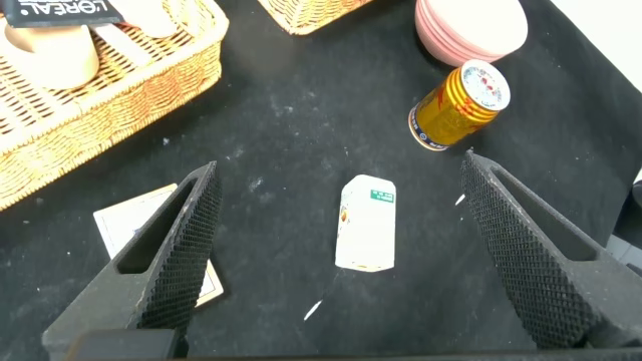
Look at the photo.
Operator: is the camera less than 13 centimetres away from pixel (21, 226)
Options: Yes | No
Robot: No
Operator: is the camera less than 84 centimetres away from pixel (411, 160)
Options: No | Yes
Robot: Yes
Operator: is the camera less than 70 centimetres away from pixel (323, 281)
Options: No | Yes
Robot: Yes
